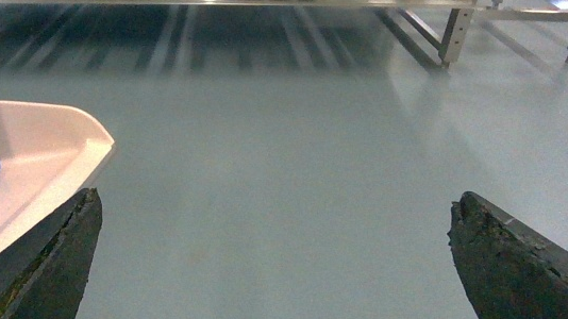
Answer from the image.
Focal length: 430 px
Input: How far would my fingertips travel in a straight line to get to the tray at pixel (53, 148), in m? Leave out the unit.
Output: 0.239
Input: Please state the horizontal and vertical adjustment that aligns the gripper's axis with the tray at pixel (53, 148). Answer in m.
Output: 0.138 left; 0.103 down
